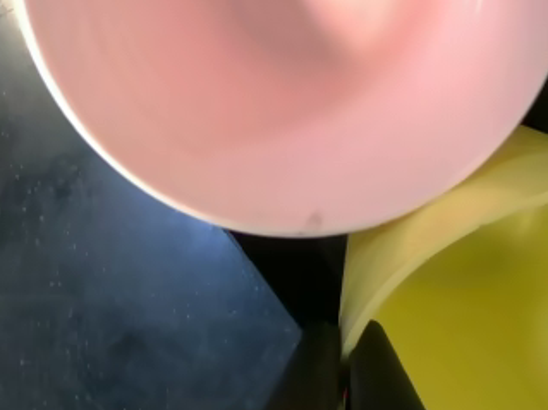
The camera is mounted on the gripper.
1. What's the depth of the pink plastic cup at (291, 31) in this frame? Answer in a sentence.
It's 141 millimetres away.
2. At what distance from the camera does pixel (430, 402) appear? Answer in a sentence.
Its depth is about 134 millimetres.
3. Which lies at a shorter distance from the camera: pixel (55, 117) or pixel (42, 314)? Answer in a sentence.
Pixel (55, 117) is nearer.
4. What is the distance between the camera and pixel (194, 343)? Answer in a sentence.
The depth is 209 millimetres.
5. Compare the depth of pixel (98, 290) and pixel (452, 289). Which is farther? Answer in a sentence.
It's pixel (98, 290).
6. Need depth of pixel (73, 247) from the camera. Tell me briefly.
Estimated at 192 millimetres.
